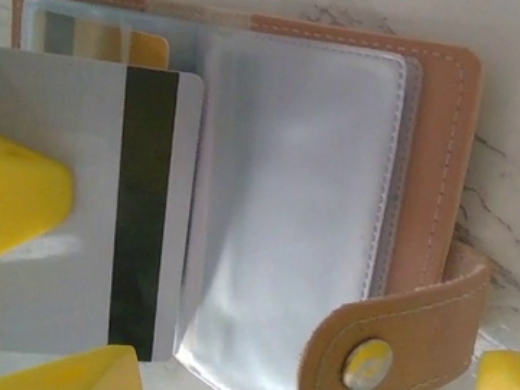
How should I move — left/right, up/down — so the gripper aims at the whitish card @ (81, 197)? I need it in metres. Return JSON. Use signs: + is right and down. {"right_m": -0.059, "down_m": -0.001}
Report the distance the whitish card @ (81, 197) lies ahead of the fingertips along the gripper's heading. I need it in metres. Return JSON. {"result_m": 0.058}
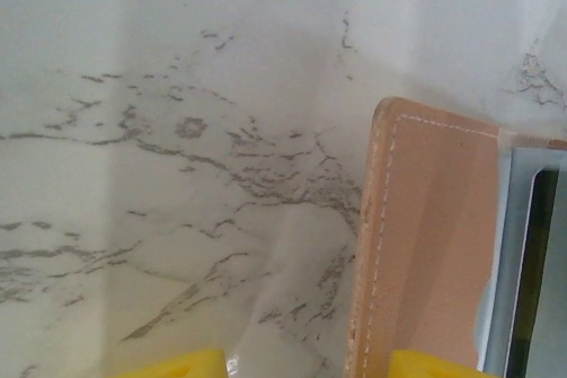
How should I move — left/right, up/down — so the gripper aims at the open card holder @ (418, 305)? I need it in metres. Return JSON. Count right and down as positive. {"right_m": 0.025, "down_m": -0.010}
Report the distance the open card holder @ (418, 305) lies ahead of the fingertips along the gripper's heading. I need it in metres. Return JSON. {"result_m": 0.011}
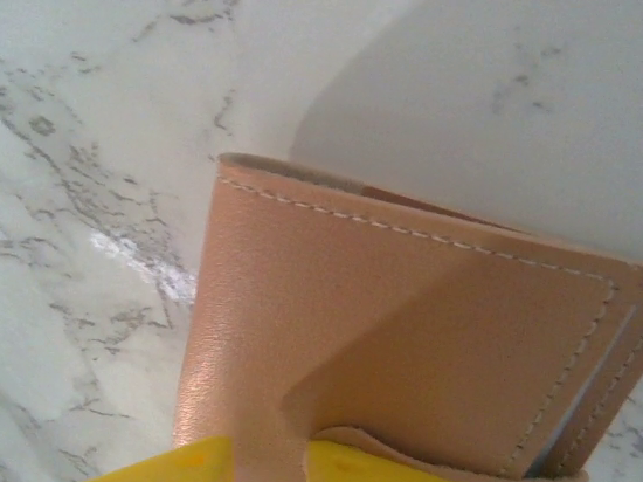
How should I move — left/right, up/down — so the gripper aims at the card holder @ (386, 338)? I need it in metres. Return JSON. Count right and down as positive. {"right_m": 0.019, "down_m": -0.032}
